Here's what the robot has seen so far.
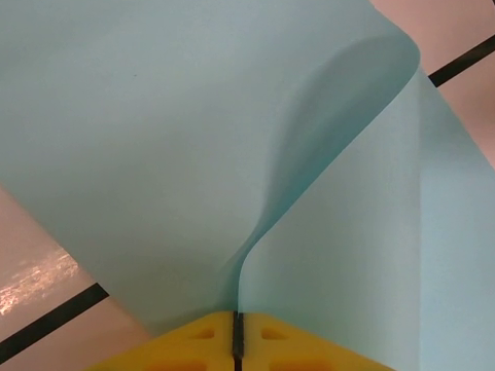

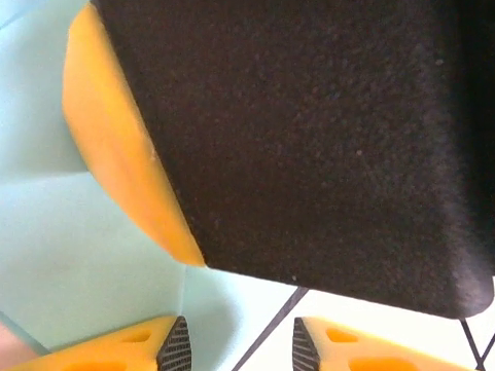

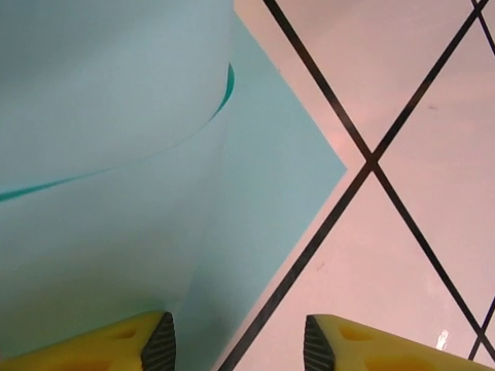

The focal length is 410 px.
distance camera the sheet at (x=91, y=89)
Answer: 8 centimeters or so.
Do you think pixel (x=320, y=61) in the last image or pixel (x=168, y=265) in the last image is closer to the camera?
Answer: That would be pixel (x=168, y=265) in the last image.
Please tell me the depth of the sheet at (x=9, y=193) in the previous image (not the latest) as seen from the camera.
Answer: 7 centimeters.
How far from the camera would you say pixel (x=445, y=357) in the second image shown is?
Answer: It's about 16 centimeters away.
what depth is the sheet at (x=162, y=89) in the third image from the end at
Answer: It's about 9 centimeters away.
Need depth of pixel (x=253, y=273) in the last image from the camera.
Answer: That's 11 centimeters.
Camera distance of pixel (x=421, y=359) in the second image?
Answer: The depth is 7 centimeters.
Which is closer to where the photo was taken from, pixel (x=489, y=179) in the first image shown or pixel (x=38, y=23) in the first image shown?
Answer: The closer one is pixel (x=38, y=23) in the first image shown.
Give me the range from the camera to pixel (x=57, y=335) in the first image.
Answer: Its depth is about 9 centimeters.
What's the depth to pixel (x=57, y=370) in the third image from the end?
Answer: Maybe 9 centimeters.
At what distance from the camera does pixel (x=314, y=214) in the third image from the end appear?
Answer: About 10 centimeters.
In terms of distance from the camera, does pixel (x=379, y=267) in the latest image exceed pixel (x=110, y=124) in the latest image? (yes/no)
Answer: yes
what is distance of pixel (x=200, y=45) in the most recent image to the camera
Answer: I'd say 10 centimeters.
